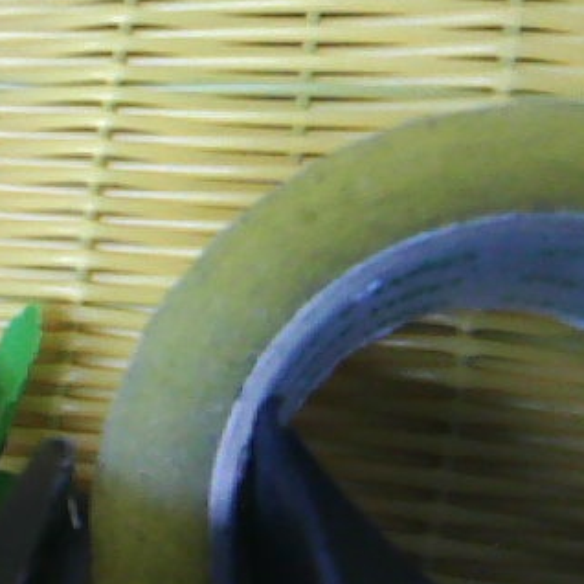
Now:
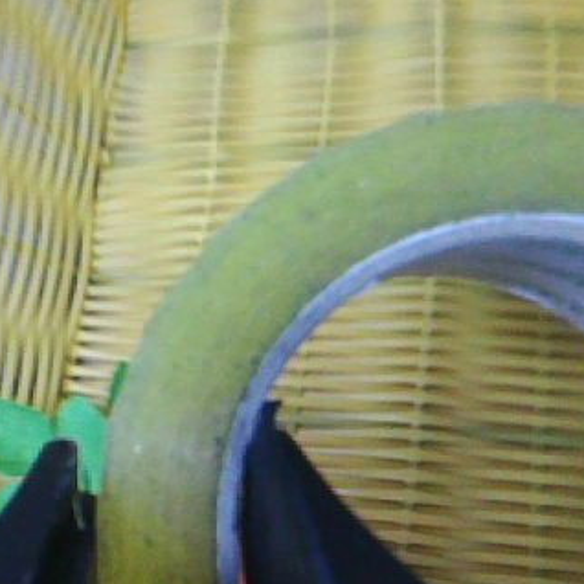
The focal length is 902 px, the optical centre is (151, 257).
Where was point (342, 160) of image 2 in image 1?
moved
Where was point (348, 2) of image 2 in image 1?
out of view
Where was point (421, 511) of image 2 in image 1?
[465, 478]
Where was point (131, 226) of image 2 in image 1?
out of view
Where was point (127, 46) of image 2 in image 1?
out of view
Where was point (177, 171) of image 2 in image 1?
out of view
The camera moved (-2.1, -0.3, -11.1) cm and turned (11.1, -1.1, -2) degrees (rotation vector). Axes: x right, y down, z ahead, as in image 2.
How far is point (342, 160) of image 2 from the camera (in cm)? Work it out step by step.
Same point in image 1: it moved, so can't triangulate
Depth by eye ≈ 11.5 cm
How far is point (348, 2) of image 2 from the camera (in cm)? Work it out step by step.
Same point in image 1: out of view, so can't triangulate
Depth by eye ≈ 31.7 cm
